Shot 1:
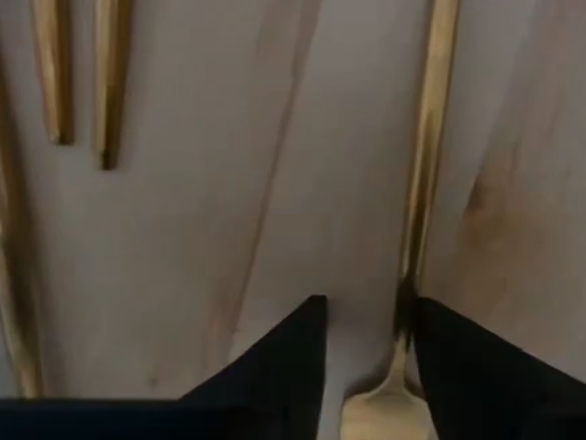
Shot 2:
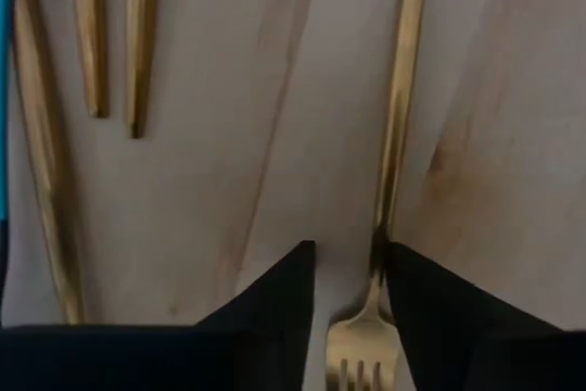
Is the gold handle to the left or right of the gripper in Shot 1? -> left
